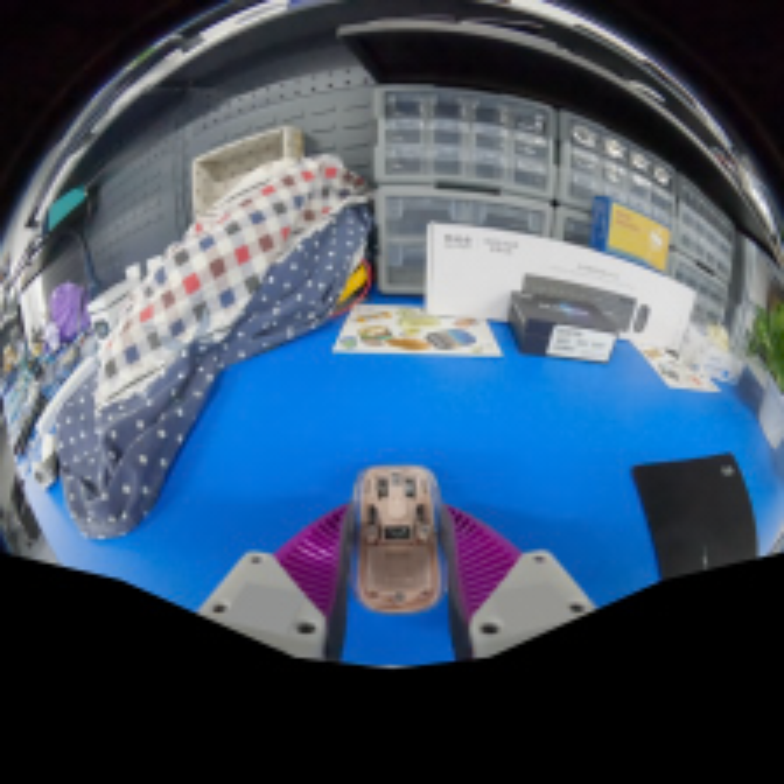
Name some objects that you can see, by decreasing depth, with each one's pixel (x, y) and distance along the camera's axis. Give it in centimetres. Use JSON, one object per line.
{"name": "beige woven basket", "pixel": [215, 173], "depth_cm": 47.9}
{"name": "illustrated paper card", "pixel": [369, 327], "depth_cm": 42.8}
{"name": "clear plastic drawer cabinet", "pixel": [404, 215], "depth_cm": 42.3}
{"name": "white product box", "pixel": [470, 271], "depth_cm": 40.4}
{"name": "small black box", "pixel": [540, 323], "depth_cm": 34.3}
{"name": "checkered cloth", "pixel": [218, 264], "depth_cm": 29.3}

